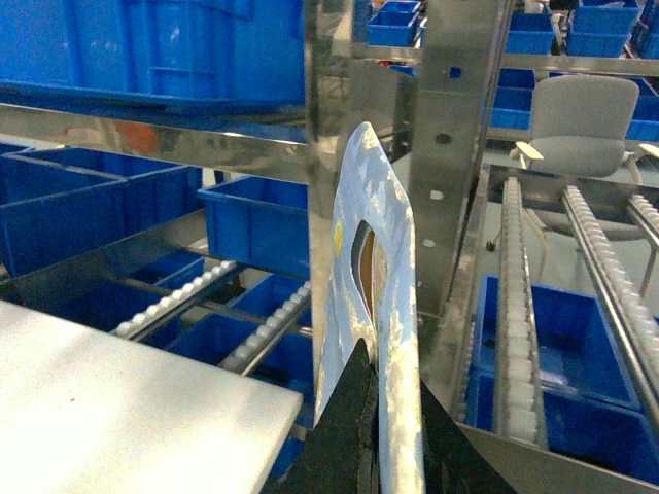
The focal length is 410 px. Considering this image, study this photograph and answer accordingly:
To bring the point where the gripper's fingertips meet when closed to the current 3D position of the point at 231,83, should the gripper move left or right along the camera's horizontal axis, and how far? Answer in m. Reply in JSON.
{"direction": "left", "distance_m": 0.111}

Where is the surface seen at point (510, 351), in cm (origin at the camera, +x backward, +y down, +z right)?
(-45.8, 10.9, 19.3)

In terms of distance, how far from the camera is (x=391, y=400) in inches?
2.87

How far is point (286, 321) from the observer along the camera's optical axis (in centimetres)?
90.9

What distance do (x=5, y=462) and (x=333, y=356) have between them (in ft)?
1.590

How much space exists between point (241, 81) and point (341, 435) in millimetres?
407

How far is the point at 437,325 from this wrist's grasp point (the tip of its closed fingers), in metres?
0.361

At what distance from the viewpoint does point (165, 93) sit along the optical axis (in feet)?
1.179

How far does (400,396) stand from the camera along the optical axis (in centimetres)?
7.2

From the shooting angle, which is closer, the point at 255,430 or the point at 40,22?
the point at 40,22

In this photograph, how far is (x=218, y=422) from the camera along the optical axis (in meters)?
0.481

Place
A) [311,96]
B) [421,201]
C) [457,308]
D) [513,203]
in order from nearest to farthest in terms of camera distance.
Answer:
1. [311,96]
2. [421,201]
3. [457,308]
4. [513,203]

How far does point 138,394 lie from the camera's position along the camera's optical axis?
511 millimetres

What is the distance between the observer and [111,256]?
0.901m

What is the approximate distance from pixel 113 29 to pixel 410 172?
283mm

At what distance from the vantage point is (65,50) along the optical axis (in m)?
0.370

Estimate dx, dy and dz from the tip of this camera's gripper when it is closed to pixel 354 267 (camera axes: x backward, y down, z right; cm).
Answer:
(-2.3, -1.9, -0.4)

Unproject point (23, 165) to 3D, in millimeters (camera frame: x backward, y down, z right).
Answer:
(-1057, -231, -813)

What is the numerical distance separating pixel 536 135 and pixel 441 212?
1.309 m

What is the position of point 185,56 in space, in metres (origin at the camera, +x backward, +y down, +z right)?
(-0.341, -0.166, -0.126)

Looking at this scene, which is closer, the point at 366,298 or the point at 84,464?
the point at 366,298

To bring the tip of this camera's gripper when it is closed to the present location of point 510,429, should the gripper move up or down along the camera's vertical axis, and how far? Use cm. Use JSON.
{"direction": "down", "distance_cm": 13.6}

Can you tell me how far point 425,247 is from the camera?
0.396m

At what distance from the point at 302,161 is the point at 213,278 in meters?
0.673

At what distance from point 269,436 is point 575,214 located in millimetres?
778

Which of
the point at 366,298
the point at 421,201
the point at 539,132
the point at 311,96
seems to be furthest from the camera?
the point at 539,132

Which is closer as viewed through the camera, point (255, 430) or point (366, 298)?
point (366, 298)
